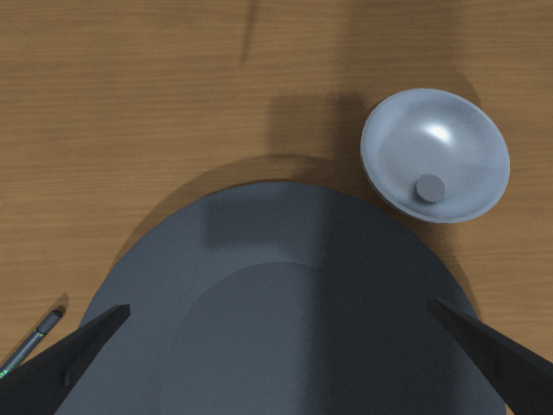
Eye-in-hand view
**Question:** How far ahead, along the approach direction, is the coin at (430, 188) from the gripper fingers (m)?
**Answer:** Roughly 0.123m.

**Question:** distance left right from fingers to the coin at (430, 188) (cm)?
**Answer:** My estimate is 11.6cm right.

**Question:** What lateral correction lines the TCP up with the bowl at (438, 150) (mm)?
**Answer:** Should be 130mm right.

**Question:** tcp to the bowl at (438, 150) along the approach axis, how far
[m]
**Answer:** Approx. 0.142m.

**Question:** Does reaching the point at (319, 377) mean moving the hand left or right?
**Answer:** That's right.

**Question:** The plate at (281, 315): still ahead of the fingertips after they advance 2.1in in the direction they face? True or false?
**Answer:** True

